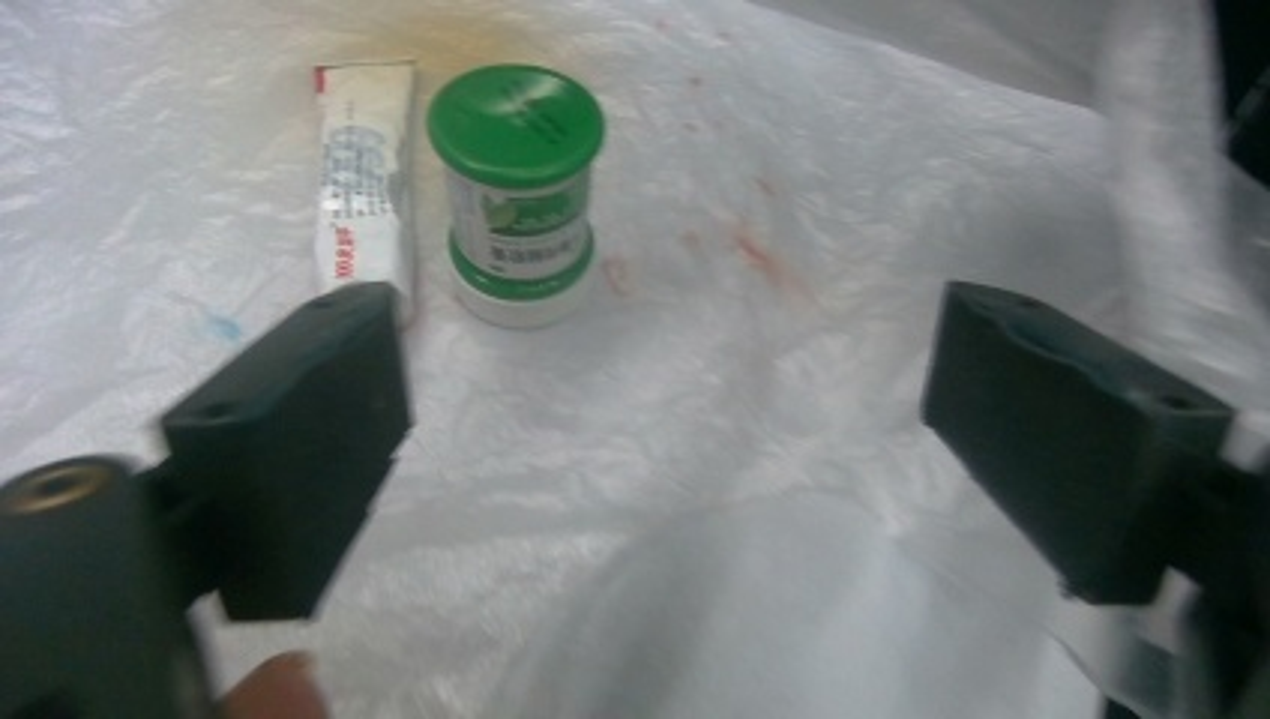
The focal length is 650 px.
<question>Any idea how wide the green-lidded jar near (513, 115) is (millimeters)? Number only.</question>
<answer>31</answer>
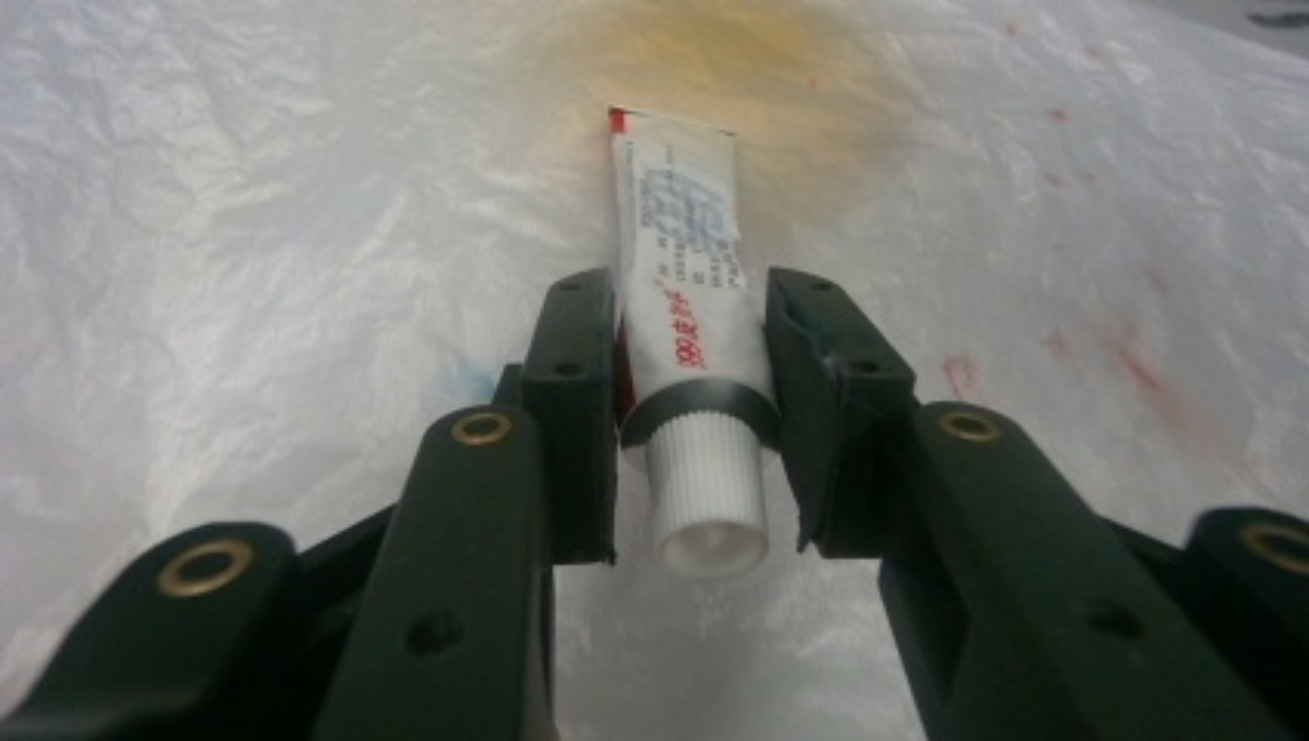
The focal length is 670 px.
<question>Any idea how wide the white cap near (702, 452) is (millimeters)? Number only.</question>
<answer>14</answer>
